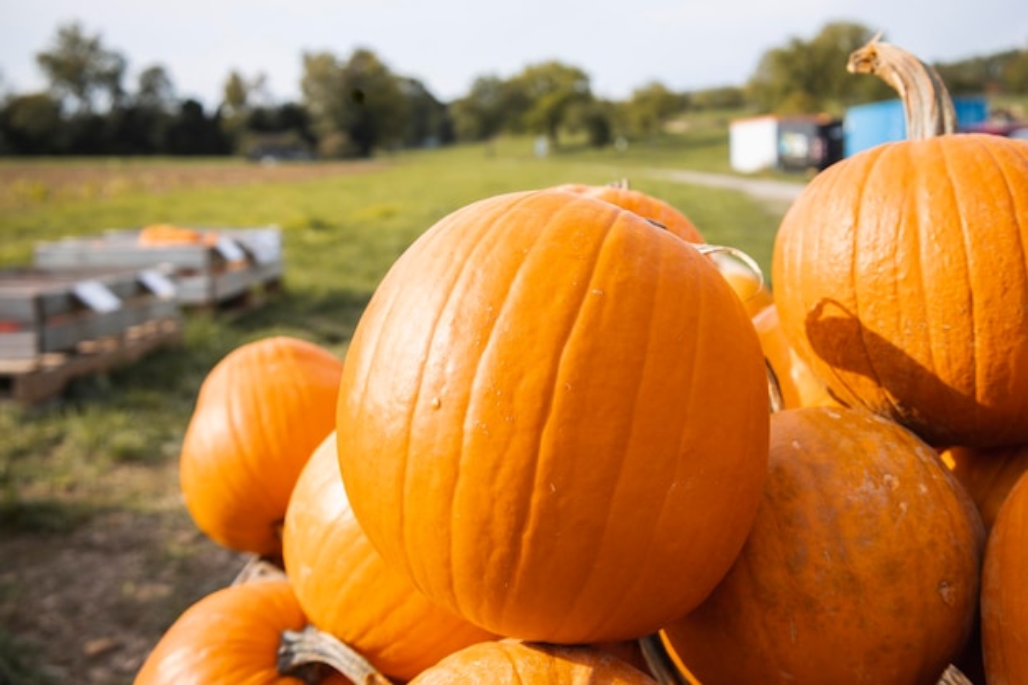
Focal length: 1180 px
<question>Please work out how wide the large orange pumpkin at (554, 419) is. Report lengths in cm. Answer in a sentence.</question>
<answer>The width of the large orange pumpkin at (554, 419) is 29.1 cm.</answer>
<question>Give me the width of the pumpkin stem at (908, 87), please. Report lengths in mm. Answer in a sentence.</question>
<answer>A grasp on the pumpkin stem at (908, 87) requires a jaw opening of about 35 mm.</answer>
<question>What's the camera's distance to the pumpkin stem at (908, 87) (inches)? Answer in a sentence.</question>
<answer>Relative to the camera, the pumpkin stem at (908, 87) sits at a depth of 36.2 in.</answer>
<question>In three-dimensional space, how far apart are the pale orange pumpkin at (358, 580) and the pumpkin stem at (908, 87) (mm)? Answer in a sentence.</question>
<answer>The estimated distance from the pumpkin stem at (908, 87) to the pale orange pumpkin at (358, 580) is 568 mm.</answer>
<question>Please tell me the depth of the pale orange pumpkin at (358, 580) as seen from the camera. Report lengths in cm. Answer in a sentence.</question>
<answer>The pale orange pumpkin at (358, 580) appears at a camera distance of 86.5 cm.</answer>
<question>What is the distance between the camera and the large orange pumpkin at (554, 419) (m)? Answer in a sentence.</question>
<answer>Along the camera's viewing axis, the large orange pumpkin at (554, 419) is 0.778 m out.</answer>
